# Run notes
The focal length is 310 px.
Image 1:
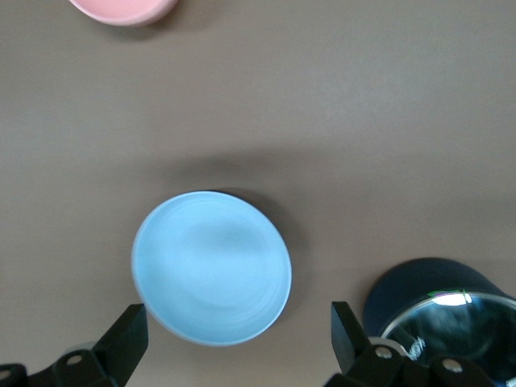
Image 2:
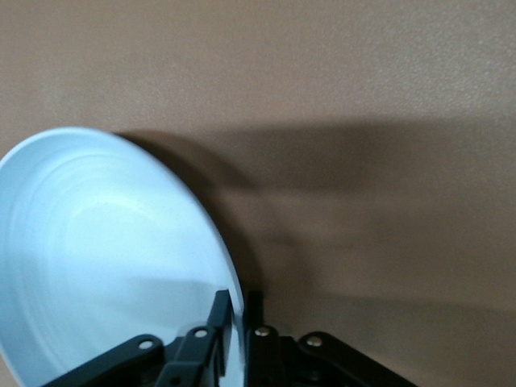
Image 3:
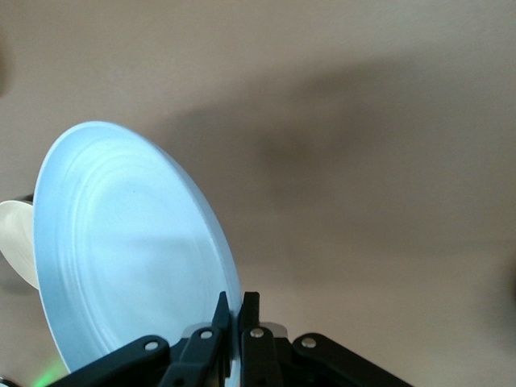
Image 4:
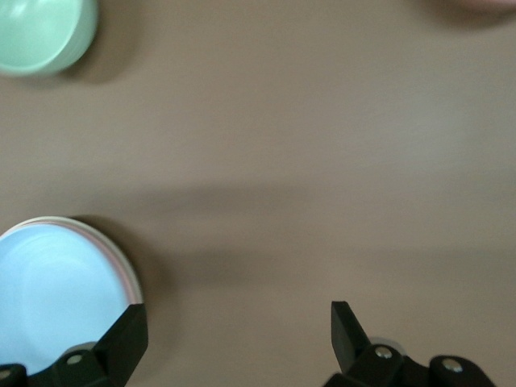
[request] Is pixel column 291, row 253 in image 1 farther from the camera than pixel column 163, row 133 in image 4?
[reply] Yep
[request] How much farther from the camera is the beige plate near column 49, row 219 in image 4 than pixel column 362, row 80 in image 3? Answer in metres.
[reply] 0.067
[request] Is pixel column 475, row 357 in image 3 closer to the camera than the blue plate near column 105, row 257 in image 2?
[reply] Nope
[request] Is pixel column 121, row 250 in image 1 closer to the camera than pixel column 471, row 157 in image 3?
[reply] Nope
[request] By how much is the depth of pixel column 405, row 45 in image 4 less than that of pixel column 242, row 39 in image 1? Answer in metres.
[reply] 0.055
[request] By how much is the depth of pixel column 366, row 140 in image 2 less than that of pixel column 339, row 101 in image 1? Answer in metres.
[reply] 0.216
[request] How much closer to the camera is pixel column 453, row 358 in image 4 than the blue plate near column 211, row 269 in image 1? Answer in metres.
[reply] 0.312
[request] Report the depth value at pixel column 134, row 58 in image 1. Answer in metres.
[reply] 0.367
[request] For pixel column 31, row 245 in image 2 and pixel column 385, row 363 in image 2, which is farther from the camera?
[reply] pixel column 31, row 245 in image 2
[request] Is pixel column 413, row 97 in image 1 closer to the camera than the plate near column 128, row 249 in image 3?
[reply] Nope
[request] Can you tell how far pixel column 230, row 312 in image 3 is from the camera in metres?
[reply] 0.138
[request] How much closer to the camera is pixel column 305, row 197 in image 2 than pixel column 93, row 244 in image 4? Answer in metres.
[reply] 0.185
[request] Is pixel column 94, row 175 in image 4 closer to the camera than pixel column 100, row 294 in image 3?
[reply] Nope
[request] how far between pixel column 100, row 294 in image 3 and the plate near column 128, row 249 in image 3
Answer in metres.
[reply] 0.048
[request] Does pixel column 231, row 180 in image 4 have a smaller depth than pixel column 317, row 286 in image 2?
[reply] Nope
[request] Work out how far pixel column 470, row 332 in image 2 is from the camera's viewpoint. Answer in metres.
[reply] 0.130
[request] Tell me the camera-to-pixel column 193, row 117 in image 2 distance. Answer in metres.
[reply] 0.156
